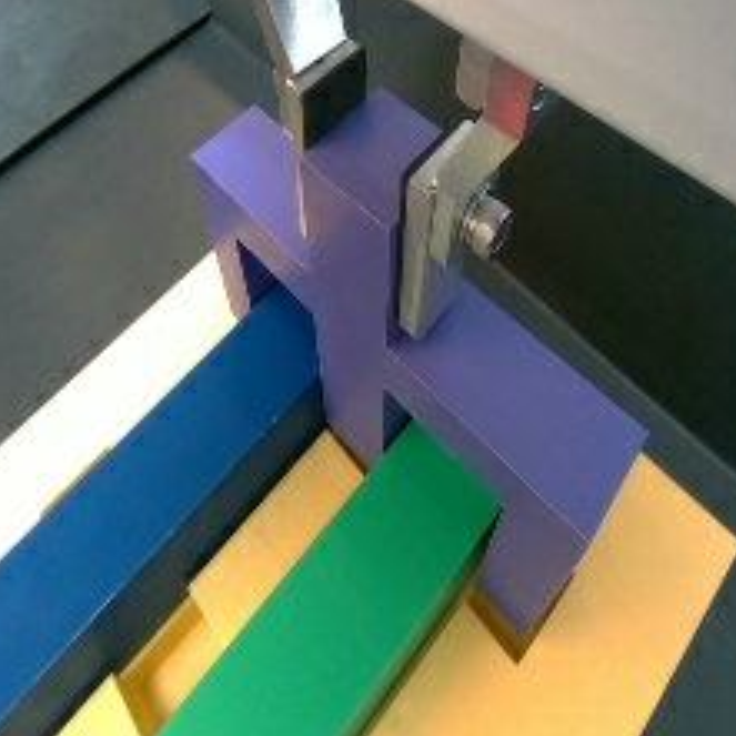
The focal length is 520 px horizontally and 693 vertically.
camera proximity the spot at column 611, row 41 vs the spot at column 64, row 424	The spot at column 611, row 41
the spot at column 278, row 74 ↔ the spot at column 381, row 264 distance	44 millimetres
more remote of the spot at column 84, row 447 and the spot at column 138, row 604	The spot at column 84, row 447
